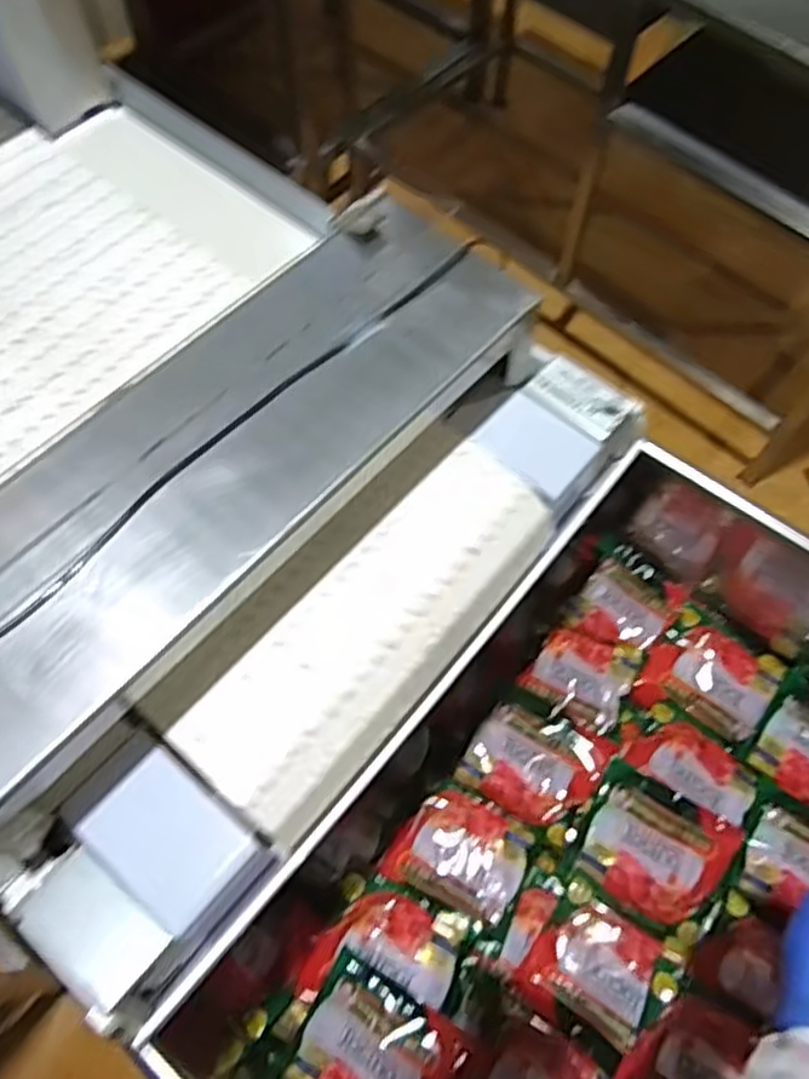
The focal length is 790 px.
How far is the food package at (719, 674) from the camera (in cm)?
87.9
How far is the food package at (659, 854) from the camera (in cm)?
80.1
